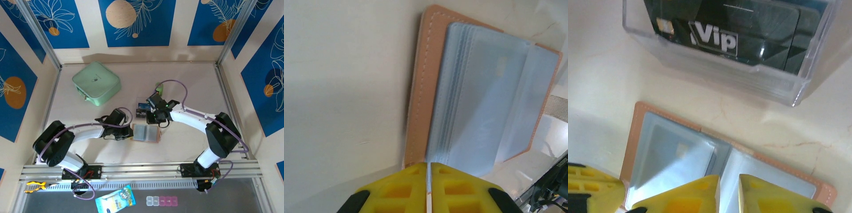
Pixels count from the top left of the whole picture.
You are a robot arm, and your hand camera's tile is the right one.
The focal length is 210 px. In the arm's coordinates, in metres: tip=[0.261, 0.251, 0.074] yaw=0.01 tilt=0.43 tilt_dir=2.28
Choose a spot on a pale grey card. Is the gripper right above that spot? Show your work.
Pale grey card: at (671, 158)
Spot straight below the gripper: (753, 146)
Offset right in the picture ≈ -0.061 m
Offset up in the picture ≈ -0.012 m
Picture right, in the arm's axes = (cos(yaw), sin(yaw)) = (cos(0.01), sin(0.01)) = (1.000, 0.010)
Picture up, in the arm's axes = (-sin(yaw), cos(yaw)) = (-0.010, 1.000)
Move = offset right × picture right + offset up × picture up = -0.061 × (1.000, 0.010) + (-0.012) × (-0.010, 1.000) = (-0.061, -0.013) m
Target = tip + move = (0.261, 0.251) + (-0.061, -0.013) = (0.200, 0.238) m
Distance to move = √((-0.061)² + (-0.013)²) = 0.062 m
Lined up (within 0.02 m)? 0.062 ≥ 0.02, so no
